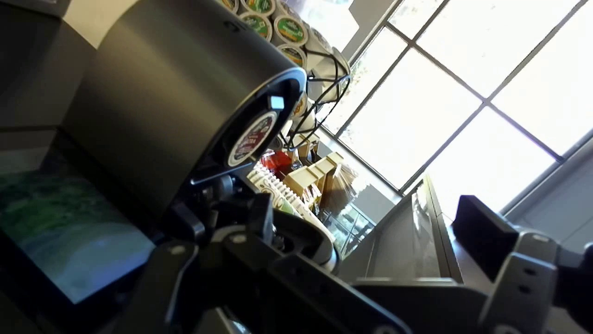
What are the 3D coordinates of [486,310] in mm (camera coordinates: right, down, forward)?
(41, 31, 75)

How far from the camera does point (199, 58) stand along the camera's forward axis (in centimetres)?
19.5

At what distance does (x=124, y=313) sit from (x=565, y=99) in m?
3.577

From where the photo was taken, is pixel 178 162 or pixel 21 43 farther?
pixel 21 43

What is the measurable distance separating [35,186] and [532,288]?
209 millimetres

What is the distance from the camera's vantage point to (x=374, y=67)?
328.2cm

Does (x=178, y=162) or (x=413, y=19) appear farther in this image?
(x=413, y=19)

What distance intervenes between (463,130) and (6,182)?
3.423 m

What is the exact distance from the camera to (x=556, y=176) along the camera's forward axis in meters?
2.872

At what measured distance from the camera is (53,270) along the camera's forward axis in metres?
0.142

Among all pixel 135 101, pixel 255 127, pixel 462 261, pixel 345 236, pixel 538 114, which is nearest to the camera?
pixel 135 101

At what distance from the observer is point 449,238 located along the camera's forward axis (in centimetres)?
69.5

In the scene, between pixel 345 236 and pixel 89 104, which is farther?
pixel 345 236

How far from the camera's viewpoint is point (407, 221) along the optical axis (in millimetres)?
1174

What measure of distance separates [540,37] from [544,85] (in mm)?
384

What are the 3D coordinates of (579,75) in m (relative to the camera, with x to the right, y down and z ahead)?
(2.259, -0.744, 2.739)

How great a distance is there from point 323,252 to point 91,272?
14.6 cm

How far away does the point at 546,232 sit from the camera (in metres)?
2.704

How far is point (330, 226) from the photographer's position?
3.956 ft

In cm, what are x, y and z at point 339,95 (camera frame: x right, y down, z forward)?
(6.8, -12.3, 57.4)

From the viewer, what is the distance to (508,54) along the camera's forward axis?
288.4 cm

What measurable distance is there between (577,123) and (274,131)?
3.440 metres

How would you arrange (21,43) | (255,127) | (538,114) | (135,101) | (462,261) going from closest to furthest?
(135,101), (255,127), (21,43), (462,261), (538,114)
